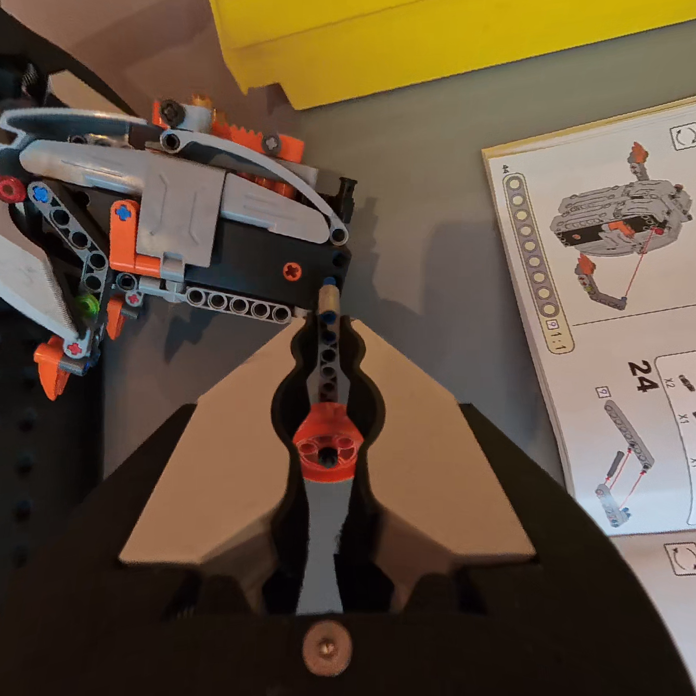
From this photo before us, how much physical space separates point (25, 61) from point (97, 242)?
109mm

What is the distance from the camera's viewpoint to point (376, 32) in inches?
7.34

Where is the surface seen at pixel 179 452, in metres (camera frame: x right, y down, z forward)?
(-0.034, 0.021, 0.081)

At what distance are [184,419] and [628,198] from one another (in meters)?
0.209

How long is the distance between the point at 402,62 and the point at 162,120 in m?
0.129

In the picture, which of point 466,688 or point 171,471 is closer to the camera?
point 466,688

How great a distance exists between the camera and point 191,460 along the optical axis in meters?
0.079

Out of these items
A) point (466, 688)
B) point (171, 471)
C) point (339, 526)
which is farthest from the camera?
point (339, 526)

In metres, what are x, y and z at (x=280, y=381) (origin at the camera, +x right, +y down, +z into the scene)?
(-0.017, 0.008, 0.101)

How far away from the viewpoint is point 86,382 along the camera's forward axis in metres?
0.216

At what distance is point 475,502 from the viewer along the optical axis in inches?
2.86

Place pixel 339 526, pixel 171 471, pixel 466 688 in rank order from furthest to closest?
pixel 339 526, pixel 171 471, pixel 466 688

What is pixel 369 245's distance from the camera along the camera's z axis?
21.5cm

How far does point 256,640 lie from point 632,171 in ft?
0.766

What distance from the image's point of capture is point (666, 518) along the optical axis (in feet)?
0.542

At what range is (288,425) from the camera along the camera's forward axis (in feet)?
0.327

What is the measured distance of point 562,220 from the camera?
0.648 ft

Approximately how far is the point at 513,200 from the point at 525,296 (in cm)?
4.9

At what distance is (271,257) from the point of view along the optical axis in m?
0.151

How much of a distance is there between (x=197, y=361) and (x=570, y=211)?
0.643ft

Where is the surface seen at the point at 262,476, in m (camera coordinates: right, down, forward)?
(-0.016, 0.024, 0.076)
